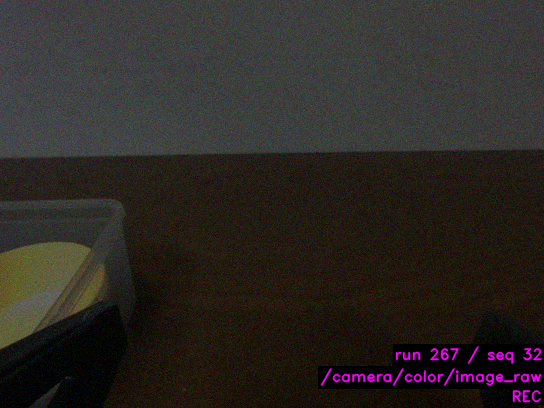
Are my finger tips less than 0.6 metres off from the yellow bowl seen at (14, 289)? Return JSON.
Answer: {"estimate": true}
